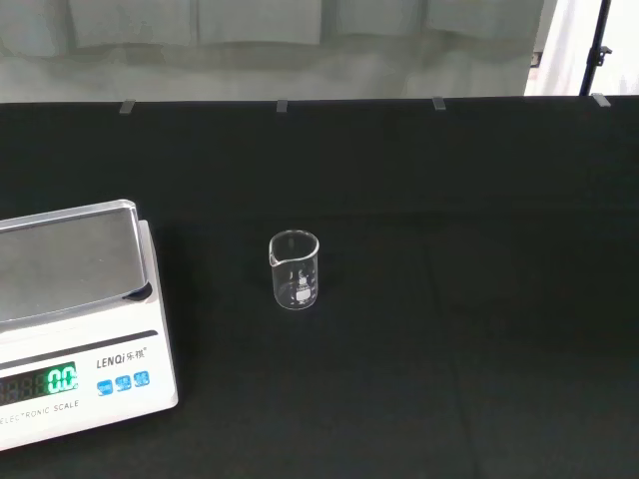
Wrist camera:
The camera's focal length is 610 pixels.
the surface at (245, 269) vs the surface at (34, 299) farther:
surface at (245, 269)
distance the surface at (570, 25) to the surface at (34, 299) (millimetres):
1336
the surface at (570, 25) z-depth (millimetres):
1446
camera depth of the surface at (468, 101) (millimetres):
1053
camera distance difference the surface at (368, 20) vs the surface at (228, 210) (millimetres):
396
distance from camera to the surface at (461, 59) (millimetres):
1289
